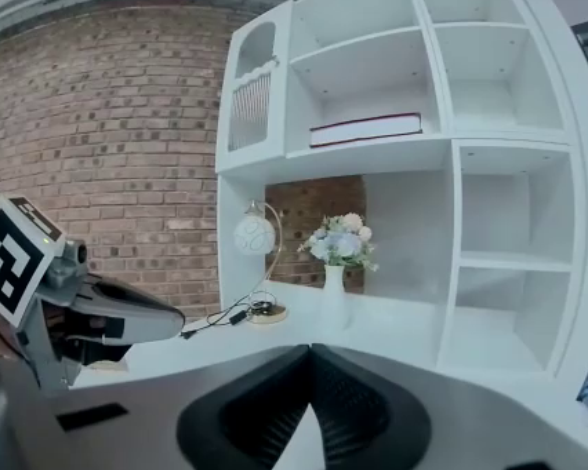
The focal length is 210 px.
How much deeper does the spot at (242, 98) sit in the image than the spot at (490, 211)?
The spot at (242, 98) is more remote from the camera than the spot at (490, 211) by 174 millimetres.
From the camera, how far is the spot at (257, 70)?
The camera is separated from the spot at (257, 70) by 597 millimetres.
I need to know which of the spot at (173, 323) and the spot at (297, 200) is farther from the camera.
Of the spot at (173, 323) and the spot at (297, 200), the camera is farther from the spot at (297, 200).
